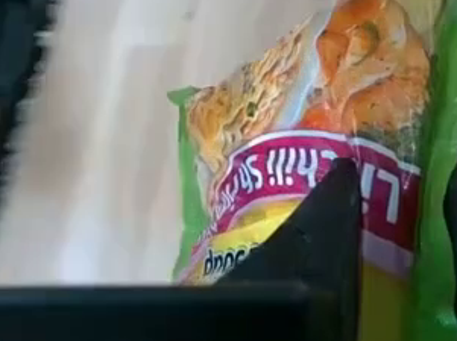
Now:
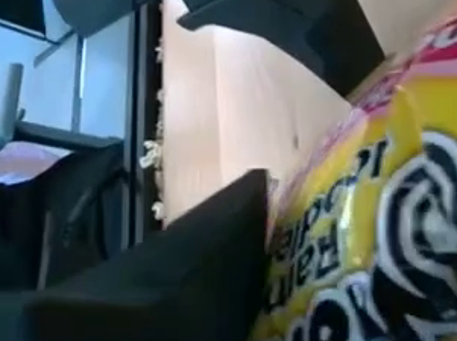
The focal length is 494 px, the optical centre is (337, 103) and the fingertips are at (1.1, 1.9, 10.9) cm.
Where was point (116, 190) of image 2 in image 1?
[7, 8]
